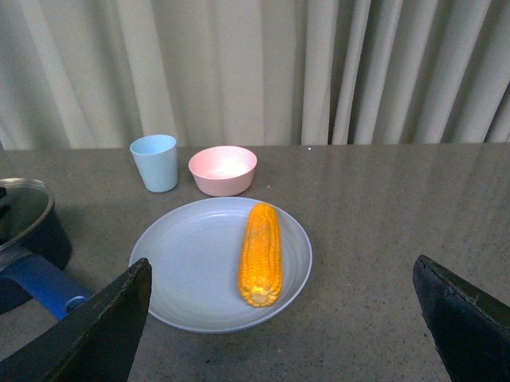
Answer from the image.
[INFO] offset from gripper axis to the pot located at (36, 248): left: 26.1 centimeters / down: 16.5 centimeters
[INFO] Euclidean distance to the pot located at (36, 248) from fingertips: 37.1 centimeters
